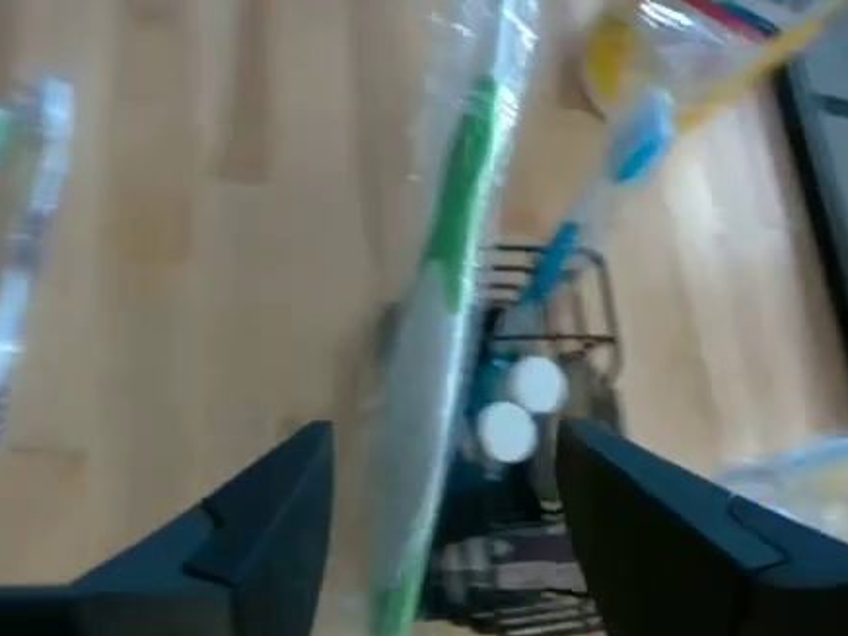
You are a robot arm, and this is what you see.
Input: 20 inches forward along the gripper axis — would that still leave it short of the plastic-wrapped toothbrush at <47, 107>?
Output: nope
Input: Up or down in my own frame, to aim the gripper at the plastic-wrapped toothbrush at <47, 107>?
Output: up
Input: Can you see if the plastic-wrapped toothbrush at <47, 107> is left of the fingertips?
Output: yep
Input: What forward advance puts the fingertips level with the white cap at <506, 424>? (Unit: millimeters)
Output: 118 millimeters
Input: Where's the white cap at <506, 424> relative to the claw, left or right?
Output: right
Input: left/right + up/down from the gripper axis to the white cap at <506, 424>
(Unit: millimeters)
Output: right: 30 millimeters; down: 57 millimeters
